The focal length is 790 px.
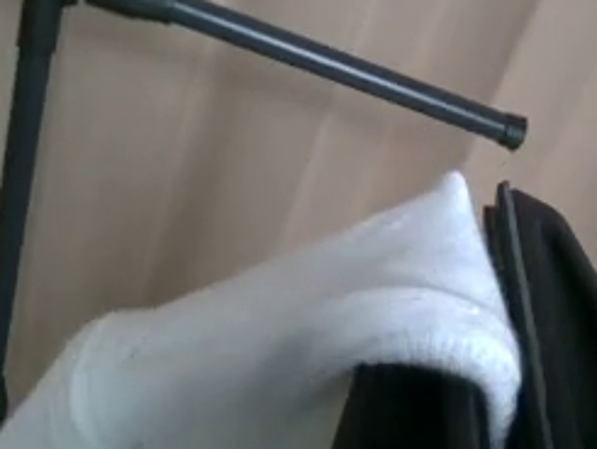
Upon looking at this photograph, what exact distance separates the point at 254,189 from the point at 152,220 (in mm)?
120

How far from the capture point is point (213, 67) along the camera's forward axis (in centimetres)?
74.9

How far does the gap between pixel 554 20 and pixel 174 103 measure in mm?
357

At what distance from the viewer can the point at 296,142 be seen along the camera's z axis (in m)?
0.78

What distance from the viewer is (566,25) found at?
65.5 cm

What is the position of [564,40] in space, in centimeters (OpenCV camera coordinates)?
(23.0, -15.9, 66.3)

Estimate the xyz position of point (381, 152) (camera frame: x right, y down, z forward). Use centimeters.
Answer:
(8.3, -6.9, 77.3)

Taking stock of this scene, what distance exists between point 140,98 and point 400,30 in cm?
25.5

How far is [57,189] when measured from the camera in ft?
2.61

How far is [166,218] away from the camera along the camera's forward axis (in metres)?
0.85

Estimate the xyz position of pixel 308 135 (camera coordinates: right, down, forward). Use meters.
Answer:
(0.013, -0.084, 0.772)

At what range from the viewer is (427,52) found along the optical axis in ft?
2.29

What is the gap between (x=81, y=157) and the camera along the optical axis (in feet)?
2.58

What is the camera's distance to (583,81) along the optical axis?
2.268ft

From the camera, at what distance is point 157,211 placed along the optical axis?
0.85 meters
